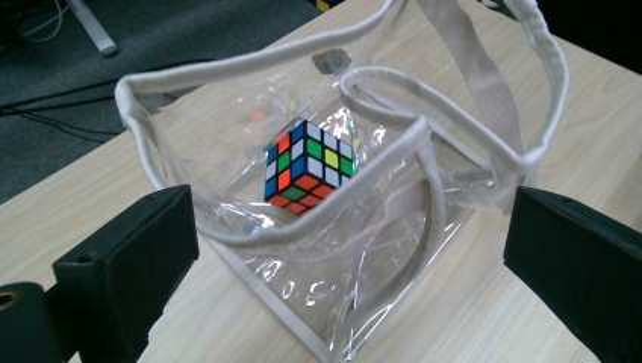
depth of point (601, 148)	356 mm
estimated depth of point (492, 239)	300 mm
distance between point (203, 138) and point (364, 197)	189 mm
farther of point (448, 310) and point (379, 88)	point (379, 88)
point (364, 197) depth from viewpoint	319 mm
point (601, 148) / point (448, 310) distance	263 mm
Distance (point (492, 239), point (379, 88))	215 mm
